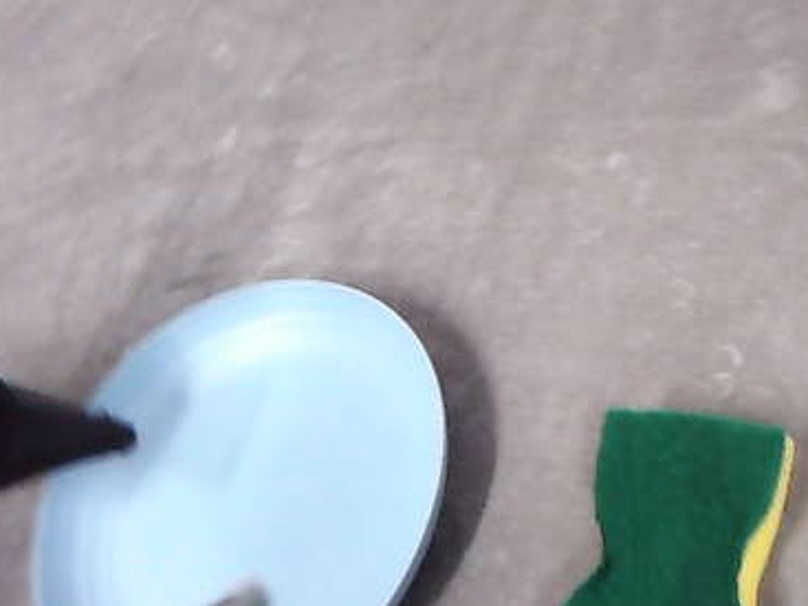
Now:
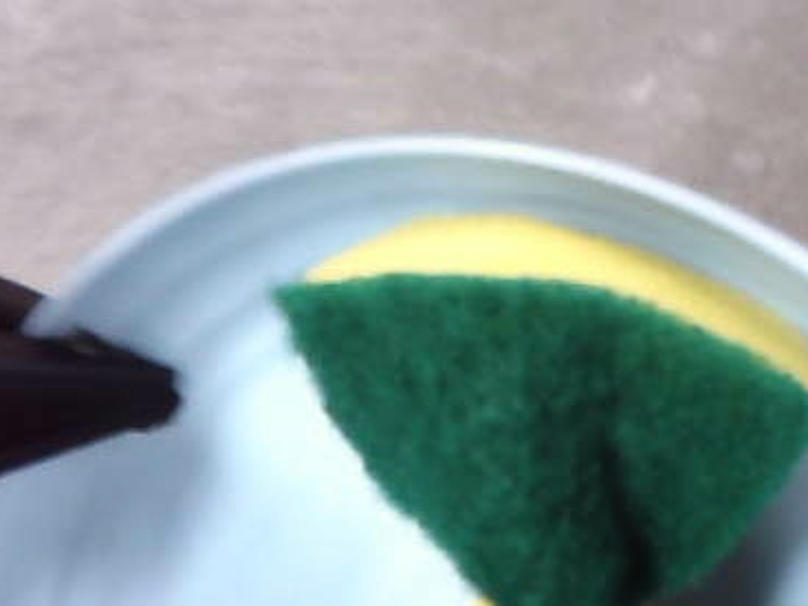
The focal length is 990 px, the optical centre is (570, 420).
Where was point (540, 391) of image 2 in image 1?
out of view
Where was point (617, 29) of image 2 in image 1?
[205, 102]
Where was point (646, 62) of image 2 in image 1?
[228, 118]
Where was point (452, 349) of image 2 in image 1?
moved
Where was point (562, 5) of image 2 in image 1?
[165, 99]
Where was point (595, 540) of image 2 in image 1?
moved
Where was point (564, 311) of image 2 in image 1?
out of view
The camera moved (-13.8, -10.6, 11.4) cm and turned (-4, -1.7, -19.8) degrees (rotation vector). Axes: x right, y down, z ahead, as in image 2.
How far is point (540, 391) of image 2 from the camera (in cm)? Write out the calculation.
Match in image 1: out of view, so can't triangulate
Depth by eye ≈ 10.3 cm
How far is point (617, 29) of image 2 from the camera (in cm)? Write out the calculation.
Match in image 1: (205, 102)
Lens distortion: small
Without the rotation = (205, 102) rotated by (4, 1.7, 19.8) degrees = (371, -75)
Disparity in x = 371 − 617 = -246 px
Pixels from centre = 371 − 570 = -199 px
Depth = (focal length × move right − pixels from centre × move ahead) / disparity = (990 × (-13.8) − (-199) × 11.4) / (-246) = (-13662 − (-2268.6)) / (-246) = -11393.4 / (-246) = 46.3 cm
